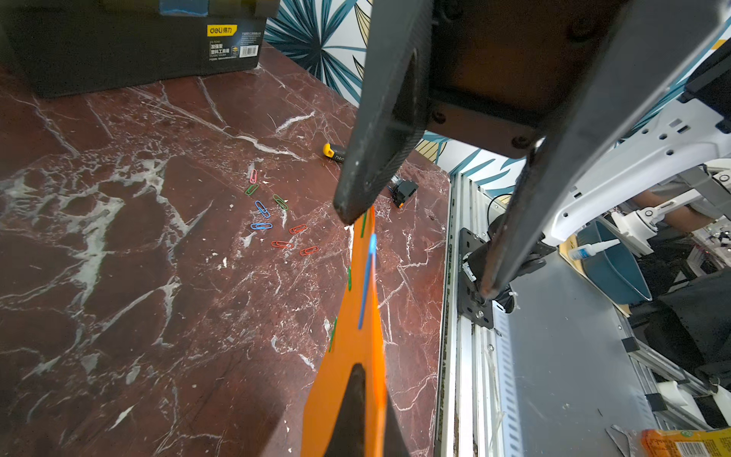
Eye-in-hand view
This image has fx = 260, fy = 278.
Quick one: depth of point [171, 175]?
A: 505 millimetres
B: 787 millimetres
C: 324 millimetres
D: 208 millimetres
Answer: C: 324 millimetres
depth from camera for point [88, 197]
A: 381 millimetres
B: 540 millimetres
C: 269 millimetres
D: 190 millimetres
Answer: C: 269 millimetres
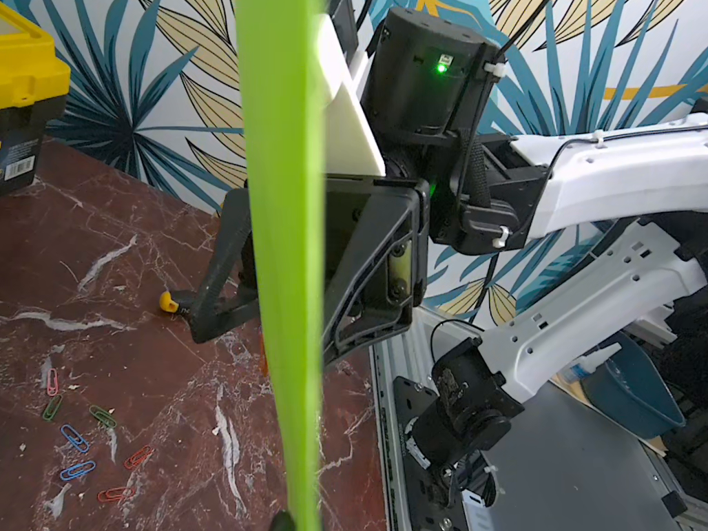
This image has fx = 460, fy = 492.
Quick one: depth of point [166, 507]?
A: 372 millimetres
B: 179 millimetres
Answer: A: 372 millimetres
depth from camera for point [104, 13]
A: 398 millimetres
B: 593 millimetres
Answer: B: 593 millimetres
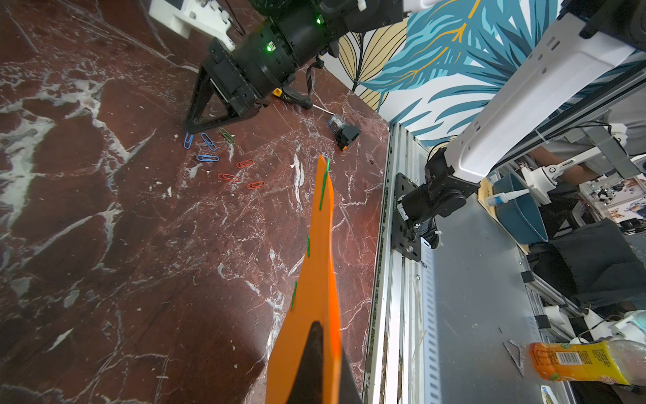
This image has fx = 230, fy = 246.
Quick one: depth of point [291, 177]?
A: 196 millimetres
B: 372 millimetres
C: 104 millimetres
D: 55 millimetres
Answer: B: 372 millimetres
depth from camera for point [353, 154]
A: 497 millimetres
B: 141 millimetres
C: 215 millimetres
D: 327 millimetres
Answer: A: 497 millimetres
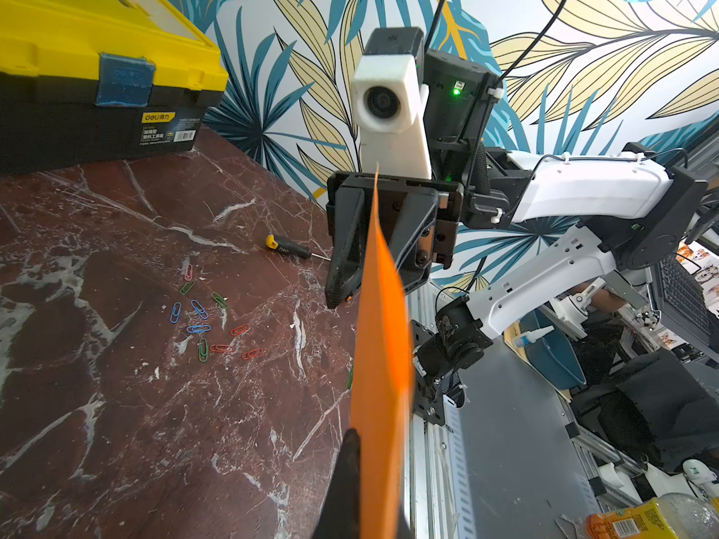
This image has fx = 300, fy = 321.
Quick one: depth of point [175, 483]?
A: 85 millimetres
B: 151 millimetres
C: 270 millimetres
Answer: C: 270 millimetres
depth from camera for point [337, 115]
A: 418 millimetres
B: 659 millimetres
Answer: B: 659 millimetres
